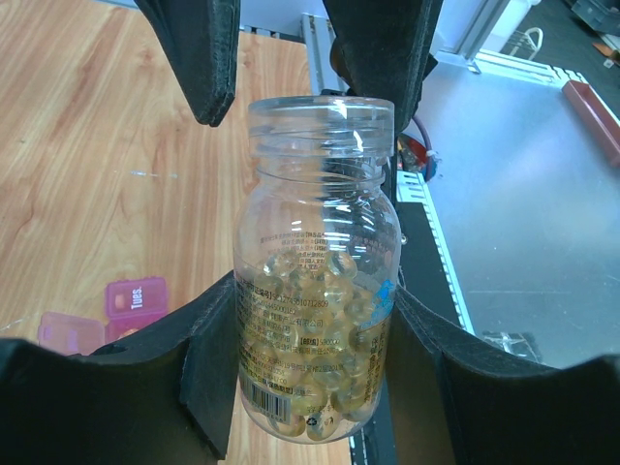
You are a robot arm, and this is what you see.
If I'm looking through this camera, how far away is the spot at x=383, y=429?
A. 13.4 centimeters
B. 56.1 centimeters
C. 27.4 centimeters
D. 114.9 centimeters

C

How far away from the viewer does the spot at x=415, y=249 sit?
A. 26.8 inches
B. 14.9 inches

B

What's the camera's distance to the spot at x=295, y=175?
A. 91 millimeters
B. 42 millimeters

A

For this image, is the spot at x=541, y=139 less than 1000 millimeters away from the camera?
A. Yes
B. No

A

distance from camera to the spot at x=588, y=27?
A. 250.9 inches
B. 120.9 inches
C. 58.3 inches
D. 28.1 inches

B

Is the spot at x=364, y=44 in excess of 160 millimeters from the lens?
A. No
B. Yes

A

